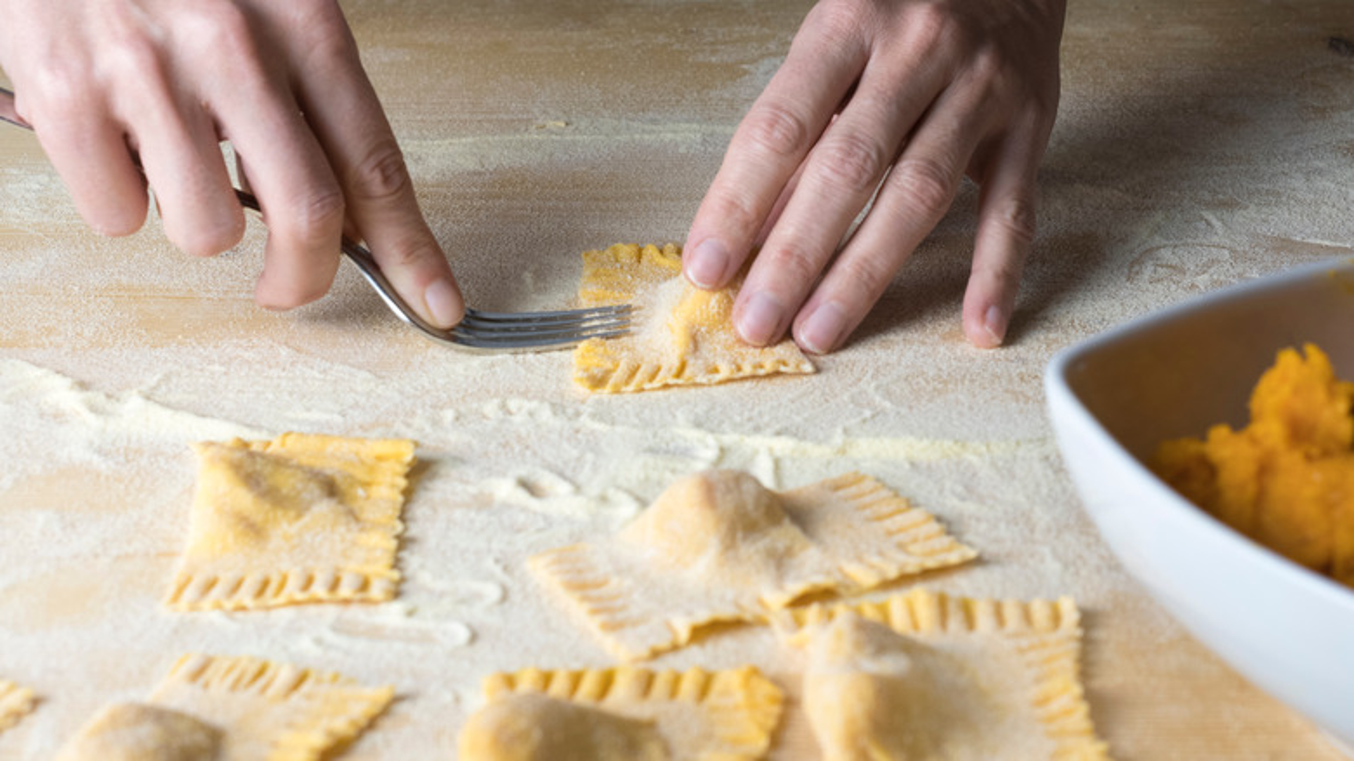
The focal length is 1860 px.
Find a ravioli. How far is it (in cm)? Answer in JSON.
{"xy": [740, 555], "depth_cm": 36.2}
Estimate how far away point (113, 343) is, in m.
0.444
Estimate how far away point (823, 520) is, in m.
0.375
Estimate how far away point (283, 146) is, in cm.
42.2
